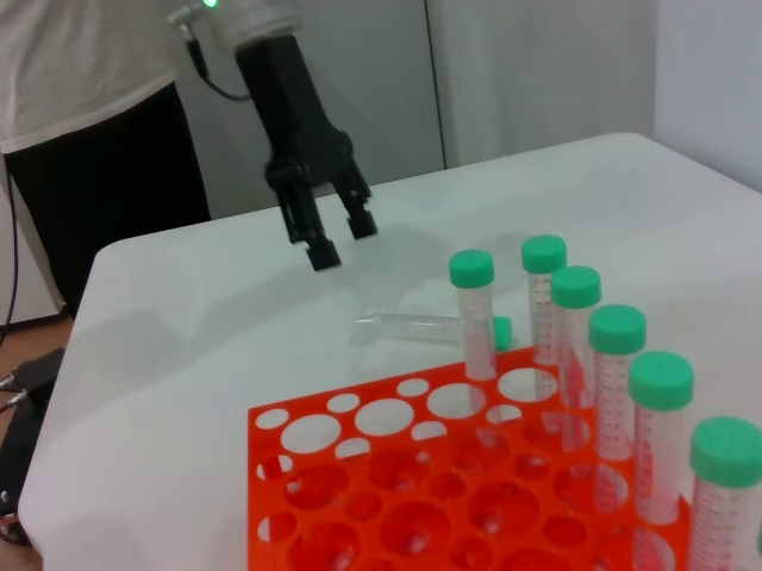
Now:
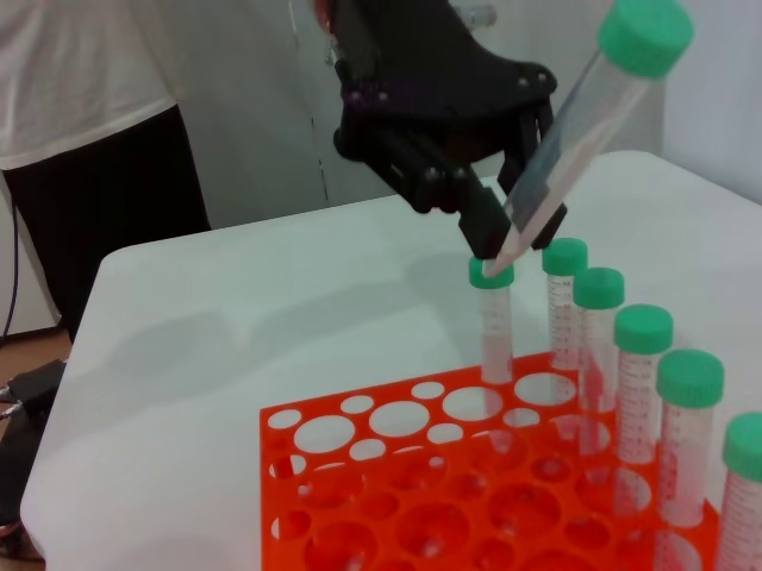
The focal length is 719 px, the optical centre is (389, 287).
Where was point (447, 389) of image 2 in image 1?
[431, 386]
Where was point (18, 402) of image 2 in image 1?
[23, 391]
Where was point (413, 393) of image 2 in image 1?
[398, 390]
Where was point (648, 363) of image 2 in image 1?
[622, 363]
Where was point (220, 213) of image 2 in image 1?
[220, 201]
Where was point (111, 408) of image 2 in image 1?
[104, 407]
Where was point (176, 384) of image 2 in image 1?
[169, 382]
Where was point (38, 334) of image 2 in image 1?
[42, 322]
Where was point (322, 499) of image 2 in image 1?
[311, 494]
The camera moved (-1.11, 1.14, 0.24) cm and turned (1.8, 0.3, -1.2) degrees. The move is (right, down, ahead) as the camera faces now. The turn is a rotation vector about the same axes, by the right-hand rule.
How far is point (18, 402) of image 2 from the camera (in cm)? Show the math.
In image 1: (23, 391)
Lens distortion: small
With the camera's turn undone = (23, 391) rotated by (-1.8, -0.3, 1.2) degrees = (14, 407)
Shift in y = 407 - 402 = 5 px, too small to triangulate
Depth ≈ 191.3 cm
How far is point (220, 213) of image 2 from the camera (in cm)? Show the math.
In image 1: (220, 201)
Lens distortion: small
With the camera's turn undone = (220, 201) rotated by (-1.8, -0.3, 1.2) degrees = (218, 220)
Shift in y = 220 - 213 = 7 px, too small to triangulate
Depth ≈ 228.6 cm
